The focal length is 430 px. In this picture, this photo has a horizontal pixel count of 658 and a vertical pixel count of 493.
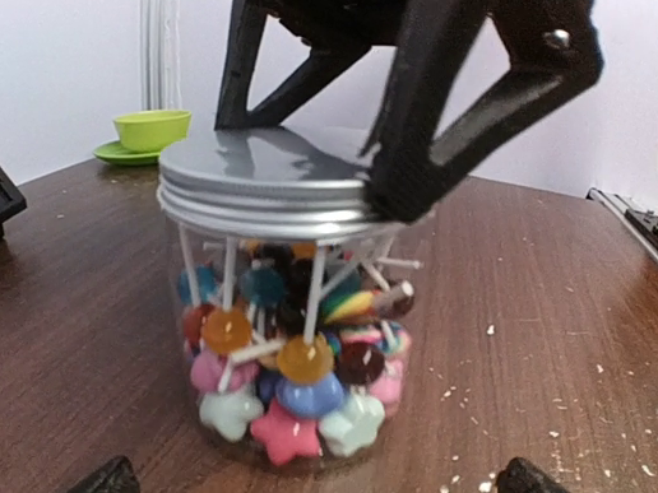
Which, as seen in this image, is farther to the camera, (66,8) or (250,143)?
(66,8)

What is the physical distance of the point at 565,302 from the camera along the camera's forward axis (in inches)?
9.82

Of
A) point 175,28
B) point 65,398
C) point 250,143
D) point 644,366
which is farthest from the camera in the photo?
point 175,28

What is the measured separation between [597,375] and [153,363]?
21.7cm

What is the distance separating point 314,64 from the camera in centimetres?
16.6

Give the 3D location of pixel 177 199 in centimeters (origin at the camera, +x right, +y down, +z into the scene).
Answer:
(-3.6, -1.1, 9.7)

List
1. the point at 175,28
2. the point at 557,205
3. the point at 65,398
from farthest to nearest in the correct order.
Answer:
the point at 175,28
the point at 557,205
the point at 65,398

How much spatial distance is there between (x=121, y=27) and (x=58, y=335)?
1.946 ft

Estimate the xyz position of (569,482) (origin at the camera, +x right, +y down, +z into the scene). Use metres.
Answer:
(0.090, 0.086, 0.125)

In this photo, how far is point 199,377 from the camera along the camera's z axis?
117mm

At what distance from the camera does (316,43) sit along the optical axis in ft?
0.538

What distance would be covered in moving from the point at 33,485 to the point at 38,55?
0.551 meters

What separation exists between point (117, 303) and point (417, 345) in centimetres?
16.3

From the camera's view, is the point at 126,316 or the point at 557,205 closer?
the point at 126,316

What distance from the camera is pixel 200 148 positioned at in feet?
0.379

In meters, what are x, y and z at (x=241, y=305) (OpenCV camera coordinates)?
(-0.023, 0.015, 0.109)

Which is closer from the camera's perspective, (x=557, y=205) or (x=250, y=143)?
(x=250, y=143)

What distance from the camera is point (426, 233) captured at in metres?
0.341

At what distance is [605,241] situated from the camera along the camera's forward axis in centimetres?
36.4

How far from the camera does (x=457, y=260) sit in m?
0.298

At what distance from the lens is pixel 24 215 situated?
336 millimetres

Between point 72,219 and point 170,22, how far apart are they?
0.476 metres
